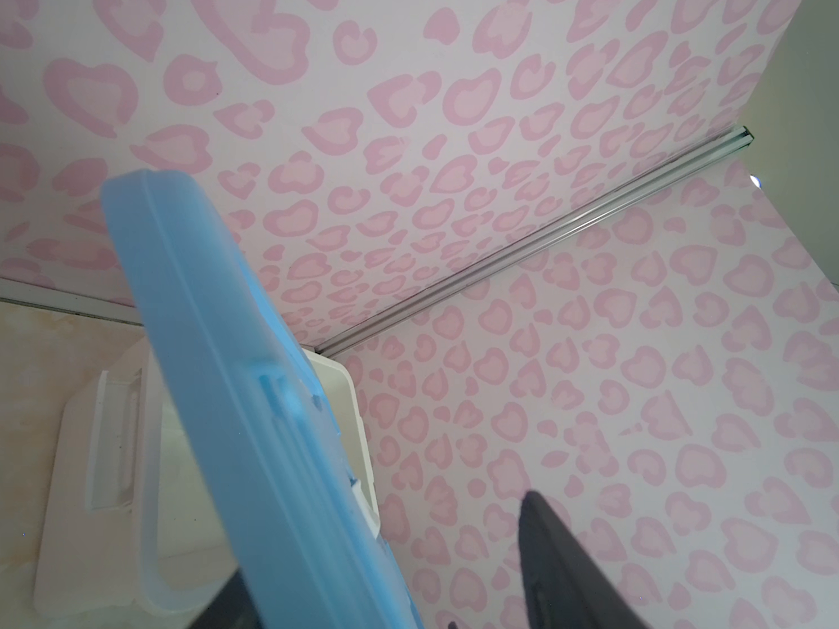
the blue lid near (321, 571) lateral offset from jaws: left: 12 mm
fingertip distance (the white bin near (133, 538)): 264 mm
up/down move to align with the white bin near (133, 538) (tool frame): down: 161 mm
